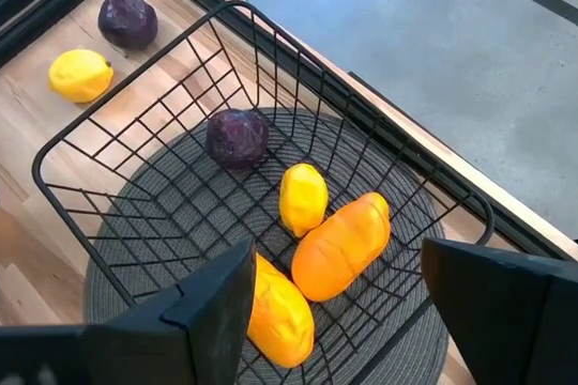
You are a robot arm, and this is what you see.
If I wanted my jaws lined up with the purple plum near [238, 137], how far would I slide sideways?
It's 8.1 centimeters left.
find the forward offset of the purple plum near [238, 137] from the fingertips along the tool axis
About 24.2 centimeters.
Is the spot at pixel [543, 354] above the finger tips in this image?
No.
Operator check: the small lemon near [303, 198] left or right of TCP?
Left.
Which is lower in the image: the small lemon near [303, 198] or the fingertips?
The fingertips are lower in the image.
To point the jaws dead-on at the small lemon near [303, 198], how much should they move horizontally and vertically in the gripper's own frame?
You'd move 1.6 centimeters left and 6.2 centimeters down.
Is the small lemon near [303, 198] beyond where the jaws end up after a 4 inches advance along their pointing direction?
yes
